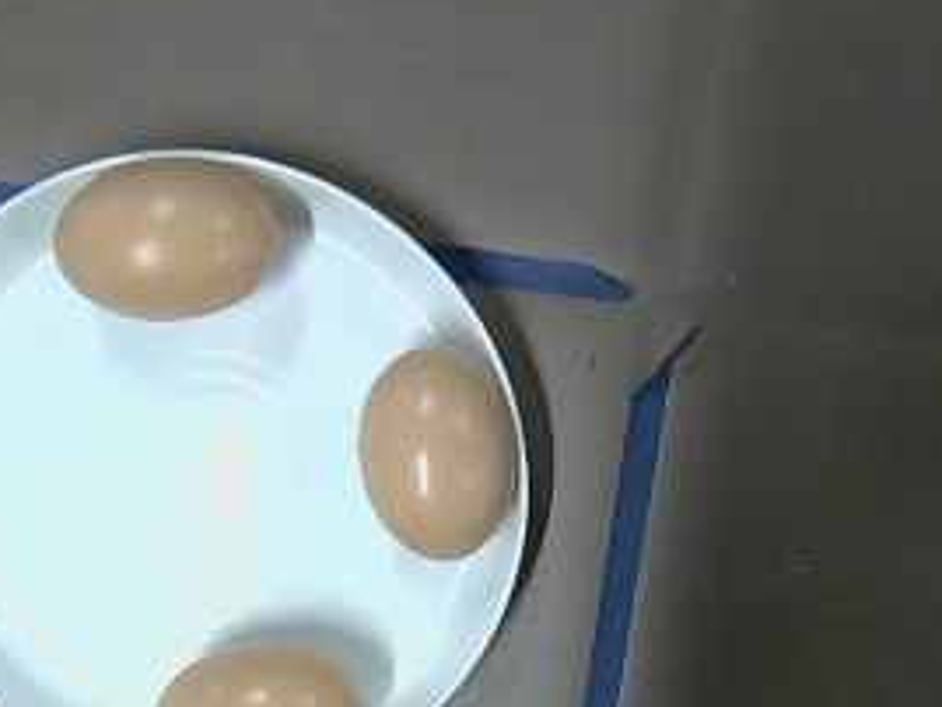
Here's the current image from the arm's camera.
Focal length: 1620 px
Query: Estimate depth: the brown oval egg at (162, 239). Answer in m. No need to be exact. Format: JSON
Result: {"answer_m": 0.42}
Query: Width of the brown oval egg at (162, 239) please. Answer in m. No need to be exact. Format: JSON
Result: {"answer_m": 0.04}
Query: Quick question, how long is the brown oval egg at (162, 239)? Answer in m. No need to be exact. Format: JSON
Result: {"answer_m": 0.06}
